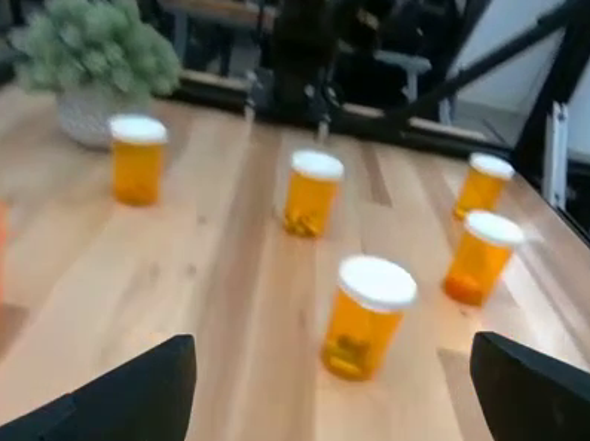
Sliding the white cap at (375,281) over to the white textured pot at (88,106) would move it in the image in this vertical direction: up.
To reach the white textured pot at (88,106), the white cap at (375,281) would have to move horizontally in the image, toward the left.
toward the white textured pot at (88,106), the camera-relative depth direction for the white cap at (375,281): farther
